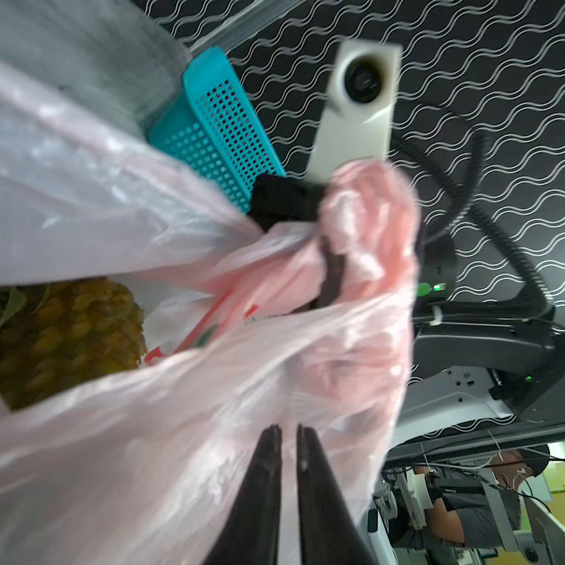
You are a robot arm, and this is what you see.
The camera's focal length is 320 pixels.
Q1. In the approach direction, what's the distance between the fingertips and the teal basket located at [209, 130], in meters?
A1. 0.381

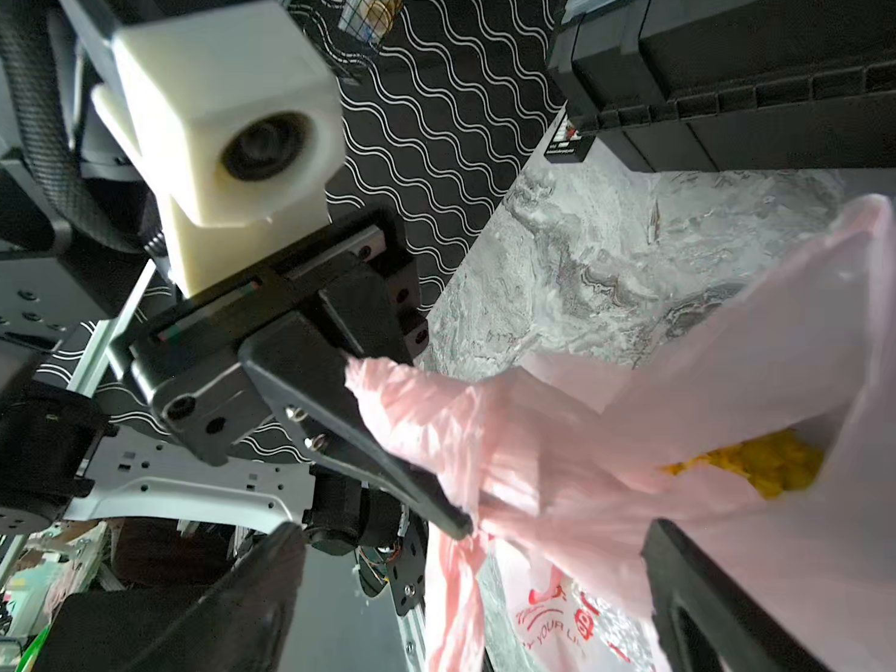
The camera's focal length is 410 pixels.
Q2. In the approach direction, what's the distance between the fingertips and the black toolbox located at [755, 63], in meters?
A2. 0.247

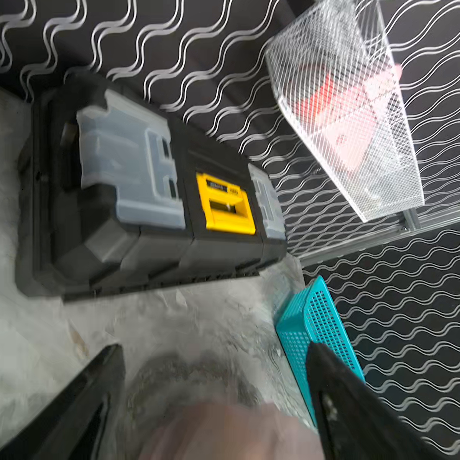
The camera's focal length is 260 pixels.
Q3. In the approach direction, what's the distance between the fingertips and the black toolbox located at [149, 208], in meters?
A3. 0.159

